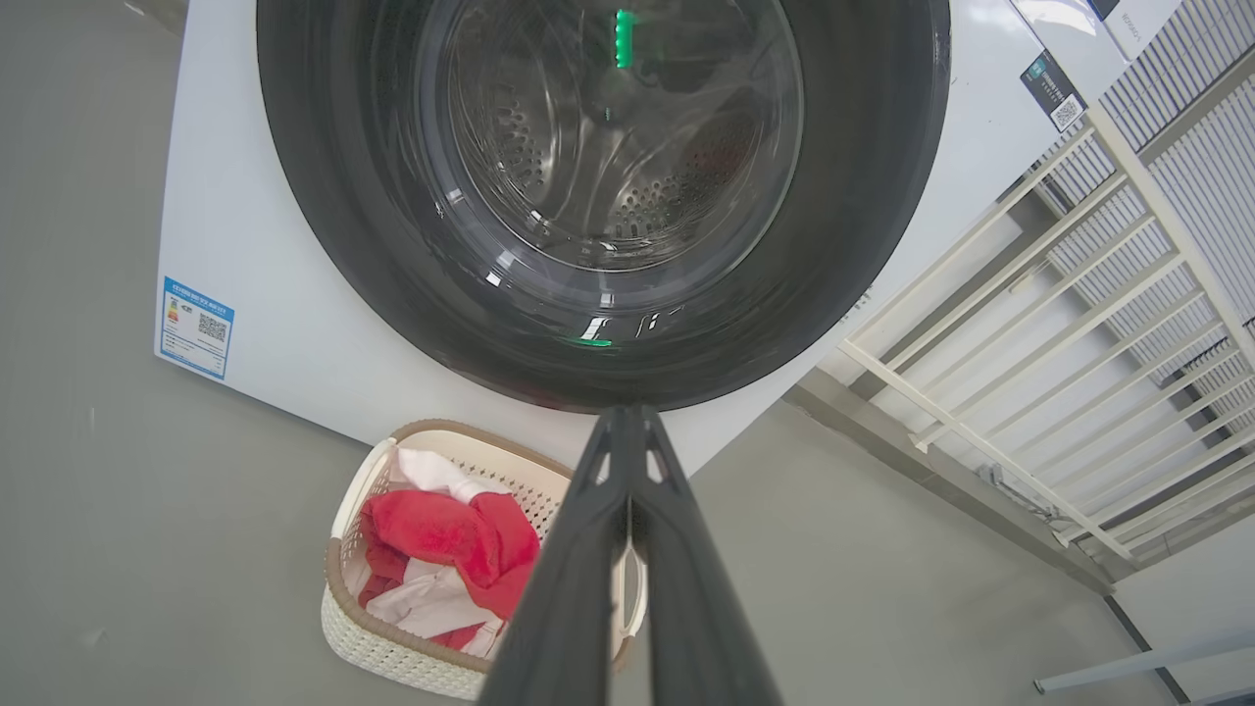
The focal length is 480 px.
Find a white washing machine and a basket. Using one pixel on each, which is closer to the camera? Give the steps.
White washing machine: at (533, 214), depth: about 45.1 cm
Basket: at (373, 643), depth: about 33.3 cm
Depths: 33.3 < 45.1
Closer: basket
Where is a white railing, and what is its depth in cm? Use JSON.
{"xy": [1109, 472], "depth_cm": 182.7}
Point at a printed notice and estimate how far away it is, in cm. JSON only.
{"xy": [198, 320], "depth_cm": 46.3}
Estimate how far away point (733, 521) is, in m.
0.894
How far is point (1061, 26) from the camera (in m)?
0.325
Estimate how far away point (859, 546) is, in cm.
109.3
